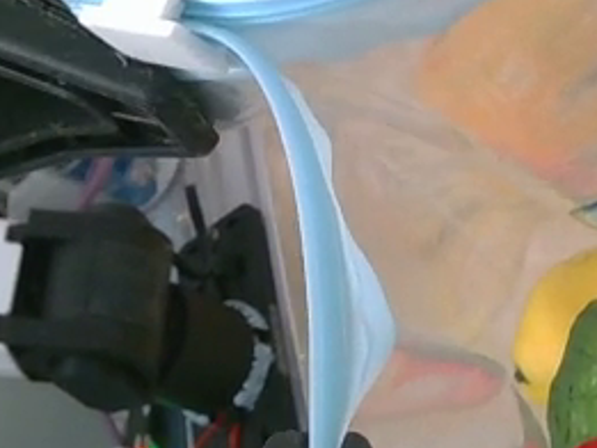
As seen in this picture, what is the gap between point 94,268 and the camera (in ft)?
1.37

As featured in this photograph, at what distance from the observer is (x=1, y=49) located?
0.349 feet

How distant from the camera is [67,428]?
0.62 m

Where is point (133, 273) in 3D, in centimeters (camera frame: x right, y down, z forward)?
(-7.6, 2.2, 42.0)

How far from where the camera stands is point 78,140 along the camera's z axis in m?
0.13

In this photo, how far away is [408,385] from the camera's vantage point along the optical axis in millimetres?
429

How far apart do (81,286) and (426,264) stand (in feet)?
0.54

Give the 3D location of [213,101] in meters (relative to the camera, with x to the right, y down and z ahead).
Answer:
(-0.010, -0.015, 0.108)

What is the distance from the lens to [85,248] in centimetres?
42.1

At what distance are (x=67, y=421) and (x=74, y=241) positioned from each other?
9.47 inches

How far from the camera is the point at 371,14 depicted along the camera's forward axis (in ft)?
0.33

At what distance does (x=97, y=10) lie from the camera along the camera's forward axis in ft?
0.33

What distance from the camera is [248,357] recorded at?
487 mm

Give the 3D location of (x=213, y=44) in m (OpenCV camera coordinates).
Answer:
(-0.009, -0.020, 0.098)
